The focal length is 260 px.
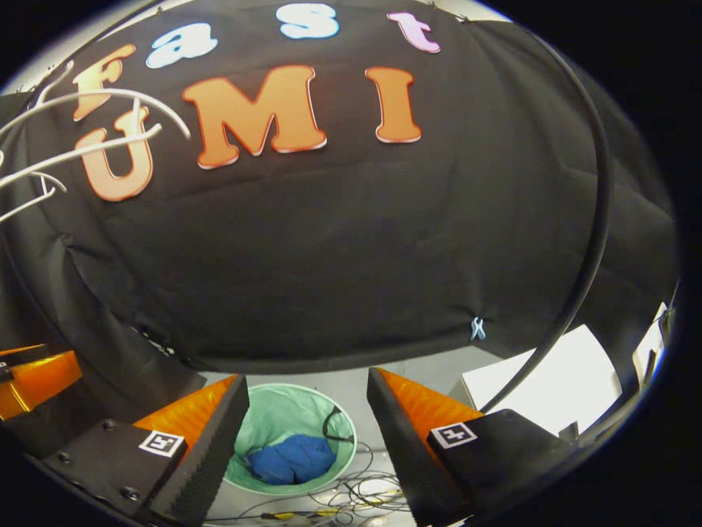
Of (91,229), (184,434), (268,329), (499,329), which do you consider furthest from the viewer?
(499,329)

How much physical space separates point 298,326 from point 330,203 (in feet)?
1.858

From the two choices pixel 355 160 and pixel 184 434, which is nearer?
pixel 184 434

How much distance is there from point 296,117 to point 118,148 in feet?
1.786

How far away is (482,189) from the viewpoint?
0.836 metres

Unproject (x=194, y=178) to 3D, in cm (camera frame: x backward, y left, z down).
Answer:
(-57.4, 42.4, -28.1)

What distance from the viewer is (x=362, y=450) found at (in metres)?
0.769

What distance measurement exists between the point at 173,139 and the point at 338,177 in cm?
49.8

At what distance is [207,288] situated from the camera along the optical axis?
791mm

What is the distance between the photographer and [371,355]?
1.167 metres

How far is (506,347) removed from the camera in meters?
1.106

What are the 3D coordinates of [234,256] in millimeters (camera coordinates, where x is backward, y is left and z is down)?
(-749, 369, -28)

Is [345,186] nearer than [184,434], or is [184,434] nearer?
[184,434]

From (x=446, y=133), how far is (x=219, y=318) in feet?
3.737

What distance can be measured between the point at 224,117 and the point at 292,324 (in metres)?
0.860

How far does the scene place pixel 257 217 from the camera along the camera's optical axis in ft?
2.285

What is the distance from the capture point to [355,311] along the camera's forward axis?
982 mm

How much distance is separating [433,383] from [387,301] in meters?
0.537

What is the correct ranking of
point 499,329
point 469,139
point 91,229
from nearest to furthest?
point 91,229 → point 469,139 → point 499,329

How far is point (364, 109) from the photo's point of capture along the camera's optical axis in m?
0.612

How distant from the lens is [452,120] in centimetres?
68.6

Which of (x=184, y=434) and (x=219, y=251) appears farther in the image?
(x=219, y=251)

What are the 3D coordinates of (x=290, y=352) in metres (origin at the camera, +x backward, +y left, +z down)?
(-1.061, 0.259, 0.461)
